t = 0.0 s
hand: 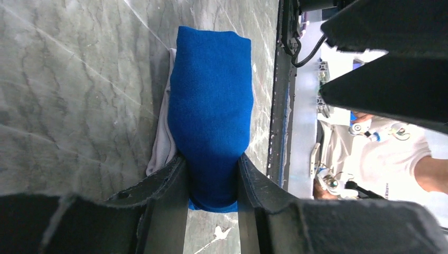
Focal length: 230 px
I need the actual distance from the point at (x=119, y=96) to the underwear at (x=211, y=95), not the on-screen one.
The distance is about 45mm.

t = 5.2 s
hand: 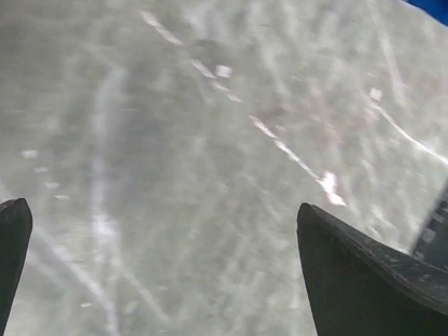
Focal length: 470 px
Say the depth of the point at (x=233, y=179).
The camera is 312mm from the point at (x=233, y=179).

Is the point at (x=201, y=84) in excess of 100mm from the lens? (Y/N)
Y

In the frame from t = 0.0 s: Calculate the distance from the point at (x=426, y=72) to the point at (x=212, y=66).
Somewhere around 120mm.

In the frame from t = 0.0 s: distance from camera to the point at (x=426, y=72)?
About 126mm from the camera.

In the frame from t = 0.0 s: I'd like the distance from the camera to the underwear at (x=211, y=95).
That's 117mm.

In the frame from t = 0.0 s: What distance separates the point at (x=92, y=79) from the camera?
Its depth is about 98mm.

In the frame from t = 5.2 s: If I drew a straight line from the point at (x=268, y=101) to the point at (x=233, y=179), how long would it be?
Around 58mm.

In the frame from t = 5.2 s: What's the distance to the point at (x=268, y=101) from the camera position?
I'd say 318mm.

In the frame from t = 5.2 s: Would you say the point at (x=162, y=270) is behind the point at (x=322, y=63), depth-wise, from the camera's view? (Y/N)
N

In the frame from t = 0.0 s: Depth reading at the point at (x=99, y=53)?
It's roughly 99mm from the lens.

